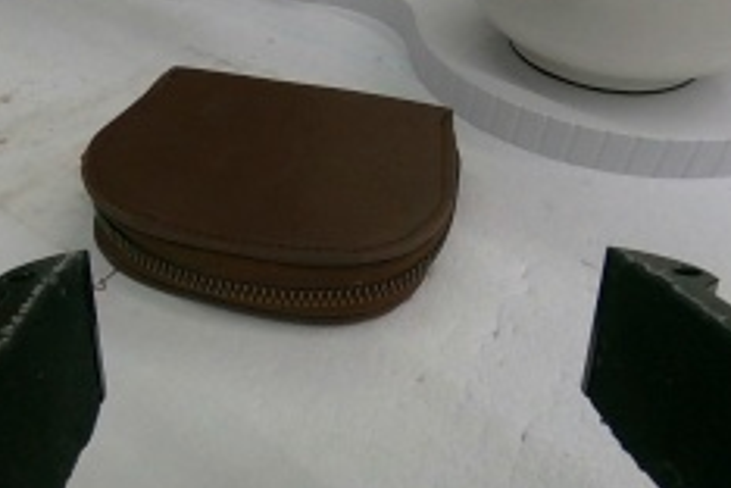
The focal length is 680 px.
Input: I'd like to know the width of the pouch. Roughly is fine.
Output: Roughly 4 in.
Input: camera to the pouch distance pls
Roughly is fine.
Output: I'd estimate 7 in.
